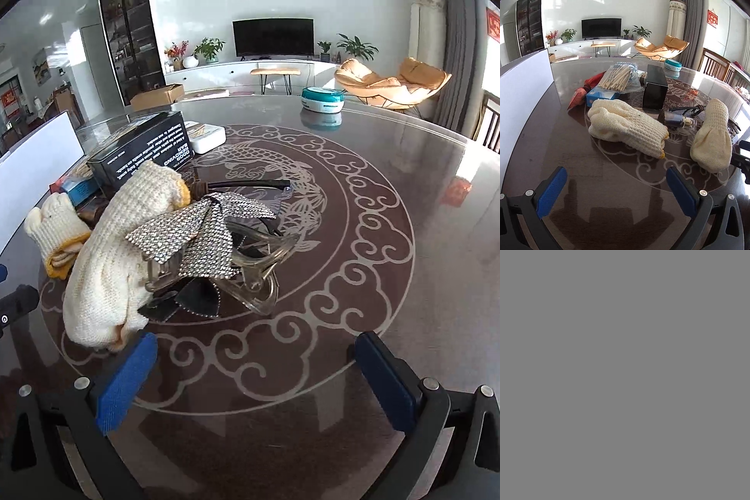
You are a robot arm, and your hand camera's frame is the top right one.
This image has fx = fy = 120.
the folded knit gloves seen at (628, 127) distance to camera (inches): 4.7
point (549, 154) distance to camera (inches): 5.0
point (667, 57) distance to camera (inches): 62.0
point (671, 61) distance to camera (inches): 15.5
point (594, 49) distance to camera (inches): 83.4
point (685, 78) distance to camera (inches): 14.7
